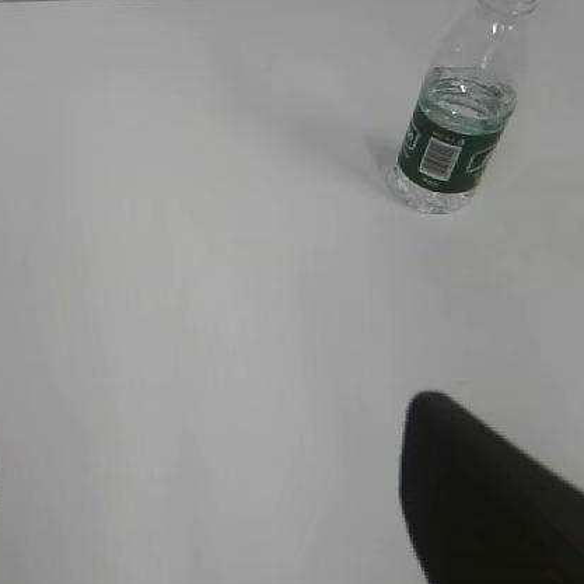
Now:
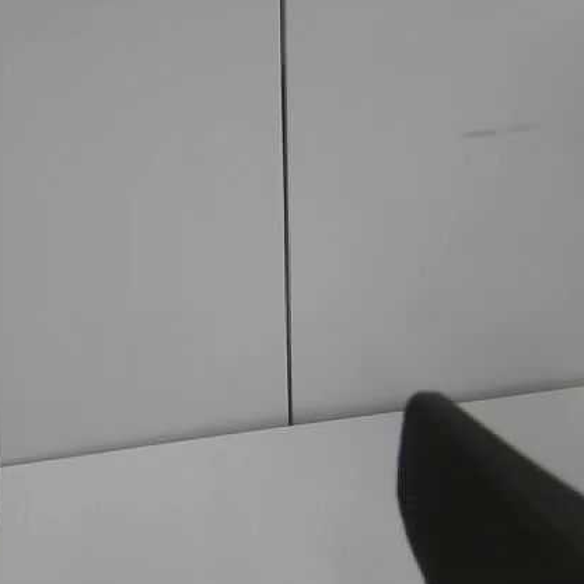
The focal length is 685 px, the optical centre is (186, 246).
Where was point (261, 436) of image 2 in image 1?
[332, 25]
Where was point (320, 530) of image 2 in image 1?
[363, 76]
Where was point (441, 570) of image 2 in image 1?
on the gripper
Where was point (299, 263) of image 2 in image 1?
out of view
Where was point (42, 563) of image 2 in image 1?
[165, 61]
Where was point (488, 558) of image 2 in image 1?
on the gripper
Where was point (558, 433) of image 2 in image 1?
[560, 59]
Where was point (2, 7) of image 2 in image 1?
out of view
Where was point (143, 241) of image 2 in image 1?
out of view
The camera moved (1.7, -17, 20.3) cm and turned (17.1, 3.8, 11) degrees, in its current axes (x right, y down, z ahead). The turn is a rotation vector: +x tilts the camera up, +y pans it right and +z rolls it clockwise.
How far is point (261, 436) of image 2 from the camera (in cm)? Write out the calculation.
Match in image 1: (332, 25)
Lens distortion: small
Without the rotation = (332, 25) rotated by (-17.1, -3.8, -11) degrees = (256, 219)
Parallax in y = 219 − 436 = -217 px
Pixels from centre = 219 − 246 = -27 px
Depth = (focal length × move down − pixels from centre × move ahead) ÷ parallax = (685 × (-17) − (-27) × 20.3) ÷ (-217) = (-11645 − (-548.1)) ÷ (-217) = -11096.9 ÷ (-217) = 51.1 cm
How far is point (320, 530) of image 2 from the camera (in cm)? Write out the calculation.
Match in image 1: (363, 76)
Lens distortion: small
Without the rotation = (363, 76) rotated by (-17.1, -3.8, -11) degrees = (295, 259)
Parallax in y = 259 − 530 = -271 px
Pixels from centre = 259 − 246 = 13 px
Depth = (focal length × move down − pixels from centre × move ahead) ÷ parallax = (685 × (-17) − 13 × 20.3) ÷ (-271) = (-11645 − 263.9) ÷ (-271) = -11908.9 ÷ (-271) = 43.9 cm
